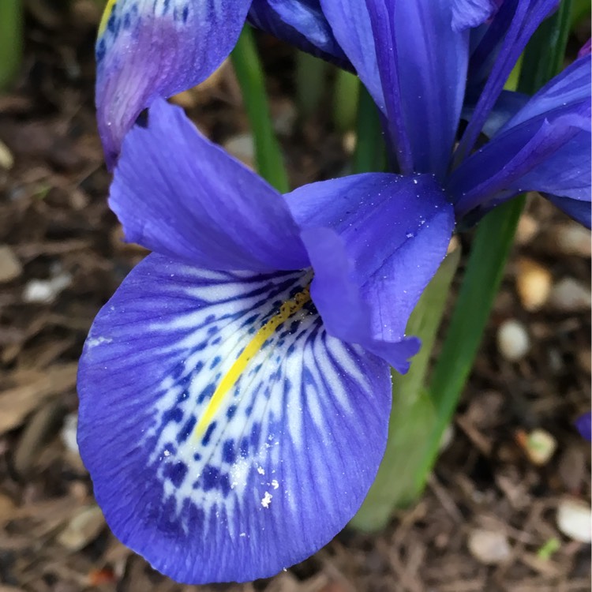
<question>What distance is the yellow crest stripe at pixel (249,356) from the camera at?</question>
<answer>Roughly 94 millimeters.</answer>
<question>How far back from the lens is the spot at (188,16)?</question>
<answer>Roughly 98 millimeters.</answer>
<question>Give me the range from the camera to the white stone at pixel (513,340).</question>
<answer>Roughly 159 millimeters.</answer>
